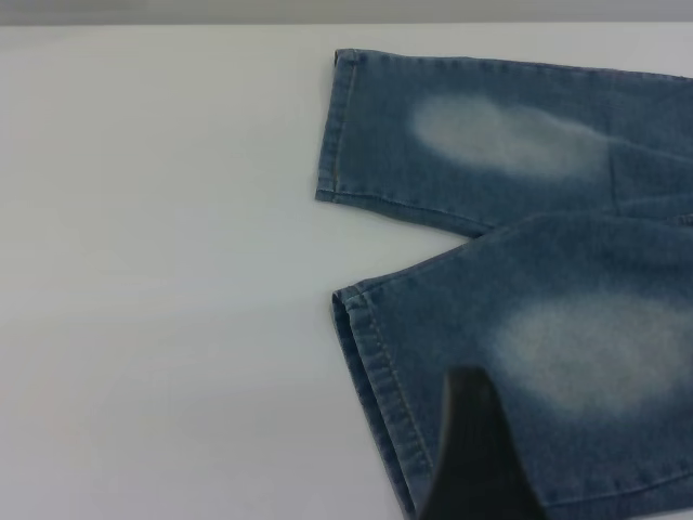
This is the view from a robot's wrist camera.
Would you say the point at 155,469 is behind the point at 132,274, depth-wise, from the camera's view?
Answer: no
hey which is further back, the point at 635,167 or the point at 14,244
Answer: the point at 635,167
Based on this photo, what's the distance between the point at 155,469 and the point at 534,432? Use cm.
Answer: 24.5 cm
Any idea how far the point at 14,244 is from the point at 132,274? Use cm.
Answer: 9.4 cm
